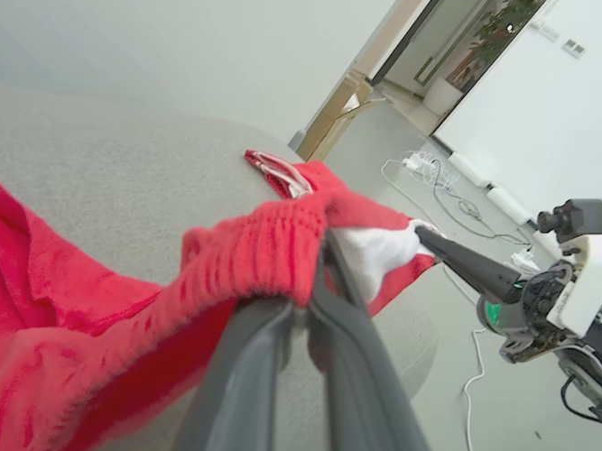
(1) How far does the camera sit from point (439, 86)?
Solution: Approximately 162.8 in.
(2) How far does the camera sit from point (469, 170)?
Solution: Approximately 128.8 in.
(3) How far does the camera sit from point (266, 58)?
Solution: Approximately 41.4 in.
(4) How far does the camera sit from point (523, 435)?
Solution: Approximately 51.1 in.
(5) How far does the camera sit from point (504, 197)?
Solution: Approximately 124.6 in.
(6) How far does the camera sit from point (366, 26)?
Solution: Approximately 46.9 in.
